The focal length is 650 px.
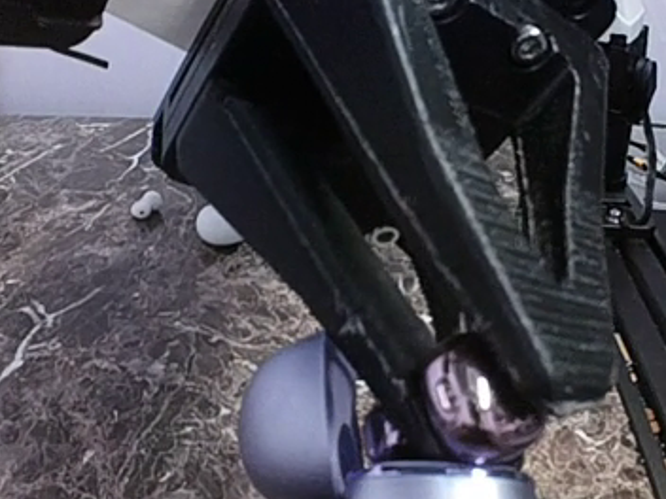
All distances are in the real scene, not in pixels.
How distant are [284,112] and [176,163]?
0.092 ft

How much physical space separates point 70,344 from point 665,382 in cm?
33.1

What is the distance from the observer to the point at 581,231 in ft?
0.30

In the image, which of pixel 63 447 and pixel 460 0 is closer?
pixel 460 0

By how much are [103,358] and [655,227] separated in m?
0.41

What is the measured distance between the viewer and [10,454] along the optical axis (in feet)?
0.90

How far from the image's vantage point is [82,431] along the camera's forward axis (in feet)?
0.96

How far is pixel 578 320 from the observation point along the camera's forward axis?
0.258ft

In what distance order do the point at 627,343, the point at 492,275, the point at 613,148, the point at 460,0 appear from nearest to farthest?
the point at 492,275, the point at 460,0, the point at 627,343, the point at 613,148

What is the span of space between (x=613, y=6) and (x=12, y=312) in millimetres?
378

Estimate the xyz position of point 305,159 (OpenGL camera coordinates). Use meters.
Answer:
(-0.004, 0.014, -0.103)

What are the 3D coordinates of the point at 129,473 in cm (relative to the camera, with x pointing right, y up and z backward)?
(-9.3, -10.0, -27.1)

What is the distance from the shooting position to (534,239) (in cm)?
9.5

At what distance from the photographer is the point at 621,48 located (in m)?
0.43

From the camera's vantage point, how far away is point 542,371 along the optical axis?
0.07 meters

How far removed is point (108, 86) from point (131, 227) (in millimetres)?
391

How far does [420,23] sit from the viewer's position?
0.09 metres

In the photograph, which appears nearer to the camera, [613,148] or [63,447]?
[63,447]

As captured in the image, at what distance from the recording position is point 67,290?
40.4cm

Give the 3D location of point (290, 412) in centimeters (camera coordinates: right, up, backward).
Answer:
(-0.6, -2.2, -8.7)

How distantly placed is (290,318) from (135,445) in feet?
0.41

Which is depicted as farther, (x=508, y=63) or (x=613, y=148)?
(x=613, y=148)

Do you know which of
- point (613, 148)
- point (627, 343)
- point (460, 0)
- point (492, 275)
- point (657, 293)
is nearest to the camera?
point (492, 275)
